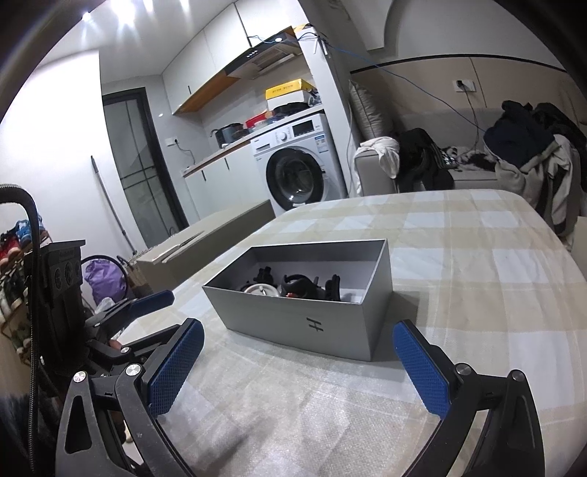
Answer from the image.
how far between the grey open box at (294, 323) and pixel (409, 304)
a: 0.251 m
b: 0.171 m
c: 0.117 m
c: 0.117 m
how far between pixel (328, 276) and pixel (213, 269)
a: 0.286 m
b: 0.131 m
a: 0.286 m
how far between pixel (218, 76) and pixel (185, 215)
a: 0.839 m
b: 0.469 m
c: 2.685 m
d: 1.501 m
d: 1.501 m
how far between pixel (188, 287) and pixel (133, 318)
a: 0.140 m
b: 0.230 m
b: 0.230 m
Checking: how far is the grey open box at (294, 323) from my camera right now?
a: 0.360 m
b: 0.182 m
b: 0.182 m
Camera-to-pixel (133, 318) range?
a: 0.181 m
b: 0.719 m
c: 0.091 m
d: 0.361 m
a: 0.181 m
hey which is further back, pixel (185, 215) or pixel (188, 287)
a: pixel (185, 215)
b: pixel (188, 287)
a: pixel (185, 215)
